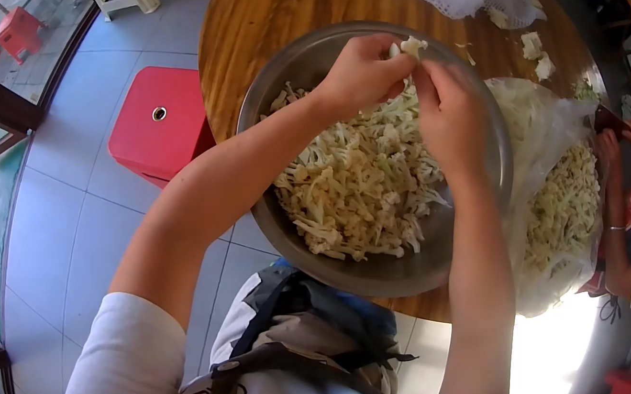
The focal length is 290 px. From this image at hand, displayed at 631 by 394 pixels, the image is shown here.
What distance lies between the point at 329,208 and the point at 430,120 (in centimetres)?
16.2

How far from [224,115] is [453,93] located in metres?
0.34

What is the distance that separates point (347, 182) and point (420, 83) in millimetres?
157

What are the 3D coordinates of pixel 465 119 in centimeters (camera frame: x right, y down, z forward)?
(13.1, -6.5, 22.4)

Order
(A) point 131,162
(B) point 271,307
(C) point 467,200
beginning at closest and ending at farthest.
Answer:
(C) point 467,200
(B) point 271,307
(A) point 131,162

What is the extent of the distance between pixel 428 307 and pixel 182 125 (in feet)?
2.17

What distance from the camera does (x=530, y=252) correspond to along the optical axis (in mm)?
372

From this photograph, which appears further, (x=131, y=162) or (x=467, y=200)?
(x=131, y=162)

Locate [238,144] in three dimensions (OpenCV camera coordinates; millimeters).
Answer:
(-69, -48, 256)

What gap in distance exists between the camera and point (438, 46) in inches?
14.29

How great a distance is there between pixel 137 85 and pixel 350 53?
70.2 cm

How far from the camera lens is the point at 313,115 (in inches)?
10.32

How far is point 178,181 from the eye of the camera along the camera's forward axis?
25.0cm

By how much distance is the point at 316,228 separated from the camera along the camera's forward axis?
1.069 feet

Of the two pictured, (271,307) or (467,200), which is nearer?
(467,200)

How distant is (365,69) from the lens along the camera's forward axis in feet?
0.81

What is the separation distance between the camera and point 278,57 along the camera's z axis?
0.34m

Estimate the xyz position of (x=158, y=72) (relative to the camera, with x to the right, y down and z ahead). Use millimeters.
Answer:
(-433, -348, 682)

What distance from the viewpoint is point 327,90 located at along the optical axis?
260 mm

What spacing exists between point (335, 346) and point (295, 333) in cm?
6.6

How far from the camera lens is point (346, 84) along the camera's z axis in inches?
9.92

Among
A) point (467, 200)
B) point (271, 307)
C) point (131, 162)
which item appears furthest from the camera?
point (131, 162)
